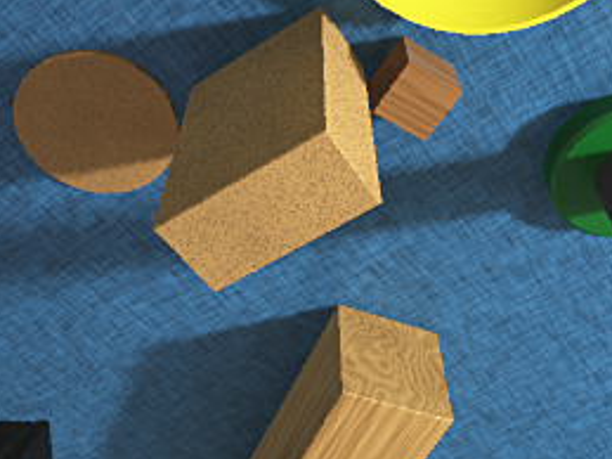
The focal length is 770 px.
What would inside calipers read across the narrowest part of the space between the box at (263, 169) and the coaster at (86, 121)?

14 mm.

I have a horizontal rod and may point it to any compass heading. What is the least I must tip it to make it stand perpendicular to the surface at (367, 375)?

0 deg.

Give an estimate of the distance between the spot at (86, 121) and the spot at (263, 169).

171 mm.

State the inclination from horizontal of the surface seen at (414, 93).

0 deg.

